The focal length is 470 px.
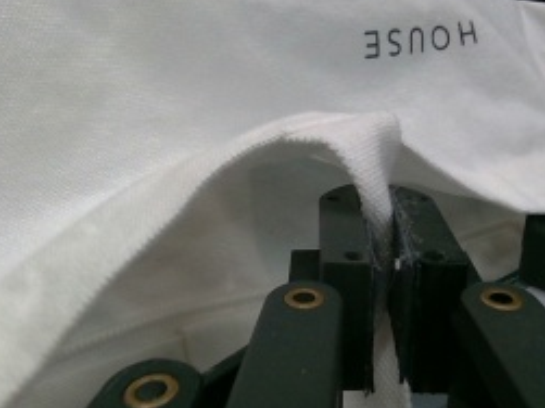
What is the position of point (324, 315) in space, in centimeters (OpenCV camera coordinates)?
(0.8, 1.7, 6.9)

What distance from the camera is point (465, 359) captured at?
0.071 meters

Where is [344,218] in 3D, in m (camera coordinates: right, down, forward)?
(0.015, 0.003, 0.094)

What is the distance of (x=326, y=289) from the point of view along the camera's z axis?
0.074m

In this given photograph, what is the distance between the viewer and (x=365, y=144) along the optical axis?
109 millimetres

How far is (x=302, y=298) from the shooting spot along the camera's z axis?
0.245ft

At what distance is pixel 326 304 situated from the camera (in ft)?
0.234

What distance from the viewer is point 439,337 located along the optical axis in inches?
3.02

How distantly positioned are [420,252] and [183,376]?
4.2cm

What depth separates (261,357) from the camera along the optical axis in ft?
0.205

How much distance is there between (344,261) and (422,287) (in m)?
0.014

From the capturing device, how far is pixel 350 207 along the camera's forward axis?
0.100 metres

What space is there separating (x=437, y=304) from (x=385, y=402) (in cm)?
2.5

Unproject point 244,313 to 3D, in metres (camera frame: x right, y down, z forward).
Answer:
(-0.009, 0.037, 0.161)

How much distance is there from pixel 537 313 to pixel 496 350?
0.012 meters

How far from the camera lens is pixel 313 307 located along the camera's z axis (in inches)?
2.80
